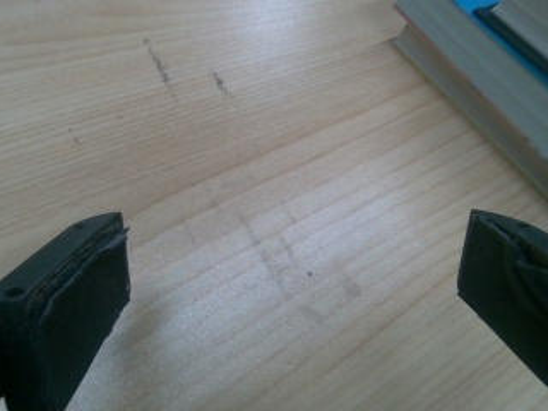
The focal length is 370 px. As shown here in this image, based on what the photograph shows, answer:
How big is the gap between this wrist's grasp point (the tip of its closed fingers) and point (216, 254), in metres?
0.03

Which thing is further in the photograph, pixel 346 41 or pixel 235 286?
pixel 346 41

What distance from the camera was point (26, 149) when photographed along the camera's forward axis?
0.429 feet

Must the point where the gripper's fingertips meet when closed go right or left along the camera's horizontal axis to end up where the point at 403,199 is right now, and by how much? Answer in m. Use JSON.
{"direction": "right", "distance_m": 0.046}

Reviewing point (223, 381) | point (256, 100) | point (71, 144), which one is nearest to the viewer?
point (223, 381)

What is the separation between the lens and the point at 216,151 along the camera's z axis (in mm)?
143

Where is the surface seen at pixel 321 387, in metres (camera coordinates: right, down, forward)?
(0.014, 0.054, 0.111)

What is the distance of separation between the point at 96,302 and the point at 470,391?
0.370 feet

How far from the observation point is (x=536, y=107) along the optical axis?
141 mm

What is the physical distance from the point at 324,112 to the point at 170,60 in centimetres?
7.2

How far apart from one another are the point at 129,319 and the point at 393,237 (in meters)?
0.10

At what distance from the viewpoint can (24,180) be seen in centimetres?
12.5

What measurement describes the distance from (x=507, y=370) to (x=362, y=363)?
0.05 m

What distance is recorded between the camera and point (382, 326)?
0.402 ft

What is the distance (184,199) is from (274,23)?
0.356ft

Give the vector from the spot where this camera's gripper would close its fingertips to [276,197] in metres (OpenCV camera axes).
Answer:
(-0.003, -0.009, 0.025)

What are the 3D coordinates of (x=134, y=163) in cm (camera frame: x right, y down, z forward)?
(-5.2, -1.6, 13.5)

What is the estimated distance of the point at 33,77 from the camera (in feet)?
0.48

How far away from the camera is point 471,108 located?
0.17 m

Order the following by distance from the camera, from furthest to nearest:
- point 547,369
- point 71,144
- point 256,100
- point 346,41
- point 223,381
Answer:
1. point 346,41
2. point 256,100
3. point 71,144
4. point 223,381
5. point 547,369

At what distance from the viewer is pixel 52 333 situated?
6.0cm

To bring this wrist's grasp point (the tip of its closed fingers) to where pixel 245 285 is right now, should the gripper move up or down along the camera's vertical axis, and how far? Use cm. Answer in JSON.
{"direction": "down", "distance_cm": 2.0}

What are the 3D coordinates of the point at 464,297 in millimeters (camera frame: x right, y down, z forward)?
(46, 22, 92)

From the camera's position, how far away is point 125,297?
0.282 ft

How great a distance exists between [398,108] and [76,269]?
5.84 inches

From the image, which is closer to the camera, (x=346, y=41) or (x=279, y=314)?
(x=279, y=314)

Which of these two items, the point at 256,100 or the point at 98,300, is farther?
the point at 256,100
